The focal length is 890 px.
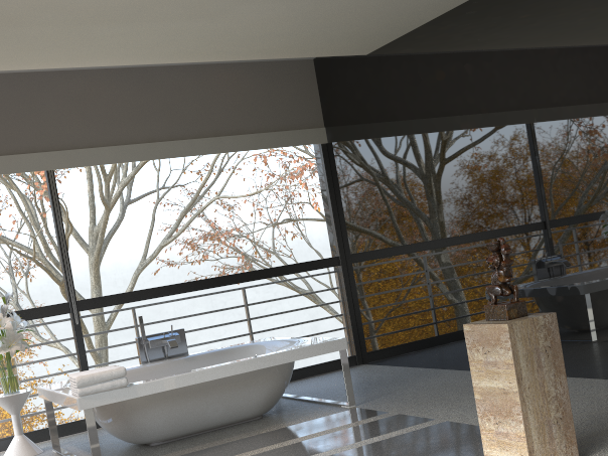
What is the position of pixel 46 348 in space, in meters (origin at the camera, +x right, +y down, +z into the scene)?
(-2.51, 1.19, 8.81)

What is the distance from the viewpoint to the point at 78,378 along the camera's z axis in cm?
556

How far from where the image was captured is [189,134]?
808 cm

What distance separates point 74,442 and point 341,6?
152 inches

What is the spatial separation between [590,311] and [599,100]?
139cm

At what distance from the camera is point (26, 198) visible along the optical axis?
18.8 meters

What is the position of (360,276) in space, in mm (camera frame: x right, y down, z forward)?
(542, 460, 8462)

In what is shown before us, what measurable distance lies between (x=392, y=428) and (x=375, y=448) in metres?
0.49

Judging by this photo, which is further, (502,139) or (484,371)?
(502,139)

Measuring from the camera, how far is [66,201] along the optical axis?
923 cm

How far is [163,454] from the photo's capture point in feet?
19.2

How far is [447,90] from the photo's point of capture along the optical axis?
22.7 feet

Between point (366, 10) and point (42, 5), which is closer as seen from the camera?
point (42, 5)

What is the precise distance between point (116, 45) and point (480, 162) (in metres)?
2.75

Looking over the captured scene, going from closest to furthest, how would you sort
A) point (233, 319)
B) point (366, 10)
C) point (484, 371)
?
point (484, 371) < point (366, 10) < point (233, 319)

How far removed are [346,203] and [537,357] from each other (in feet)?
15.4

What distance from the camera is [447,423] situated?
209 inches

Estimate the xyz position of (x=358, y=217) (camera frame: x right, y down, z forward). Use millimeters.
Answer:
(515, -93, 8359)

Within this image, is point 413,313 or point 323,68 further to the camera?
point 323,68

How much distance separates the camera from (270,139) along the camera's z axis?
8.42 meters

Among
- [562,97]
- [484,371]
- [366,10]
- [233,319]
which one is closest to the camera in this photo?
[484,371]

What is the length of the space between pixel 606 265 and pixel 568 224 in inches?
16.1

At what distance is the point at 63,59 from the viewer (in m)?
6.46
